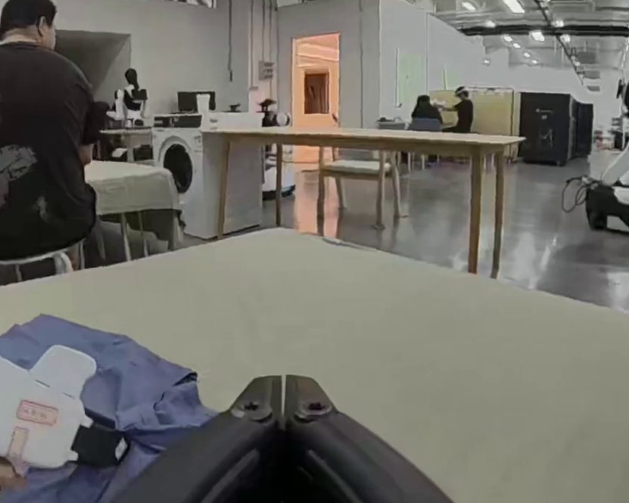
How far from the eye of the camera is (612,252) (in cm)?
264.7

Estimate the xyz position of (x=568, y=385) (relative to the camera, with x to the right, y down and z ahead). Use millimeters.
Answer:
(374, 206, 553)

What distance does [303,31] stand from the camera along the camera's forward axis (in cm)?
733.6

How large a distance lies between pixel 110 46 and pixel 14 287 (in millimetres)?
7220

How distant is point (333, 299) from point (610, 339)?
1.801ft

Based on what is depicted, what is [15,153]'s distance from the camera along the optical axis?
0.94 meters

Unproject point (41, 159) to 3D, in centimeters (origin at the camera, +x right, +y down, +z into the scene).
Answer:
(-74.9, -23.6, 100.1)

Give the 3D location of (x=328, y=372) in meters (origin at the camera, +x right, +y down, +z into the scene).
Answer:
(0.022, 0.178, 0.617)

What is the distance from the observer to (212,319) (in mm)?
775

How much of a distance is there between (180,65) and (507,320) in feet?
24.95

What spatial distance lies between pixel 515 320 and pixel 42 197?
3.956 ft

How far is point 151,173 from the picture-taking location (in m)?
1.93

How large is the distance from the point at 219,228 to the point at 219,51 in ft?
19.74

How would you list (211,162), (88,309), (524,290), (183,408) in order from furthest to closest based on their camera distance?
1. (211,162)
2. (524,290)
3. (88,309)
4. (183,408)

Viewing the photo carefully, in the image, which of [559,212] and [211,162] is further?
[559,212]

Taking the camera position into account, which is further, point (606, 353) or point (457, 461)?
point (606, 353)

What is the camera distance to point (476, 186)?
172.3cm

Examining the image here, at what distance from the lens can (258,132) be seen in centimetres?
225.2

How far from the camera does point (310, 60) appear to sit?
7.68 metres

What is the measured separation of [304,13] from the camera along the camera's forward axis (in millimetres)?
7198

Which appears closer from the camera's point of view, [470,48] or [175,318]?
[175,318]

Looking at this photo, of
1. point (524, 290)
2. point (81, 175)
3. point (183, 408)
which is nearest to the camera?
point (183, 408)

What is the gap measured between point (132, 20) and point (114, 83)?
3.917 feet
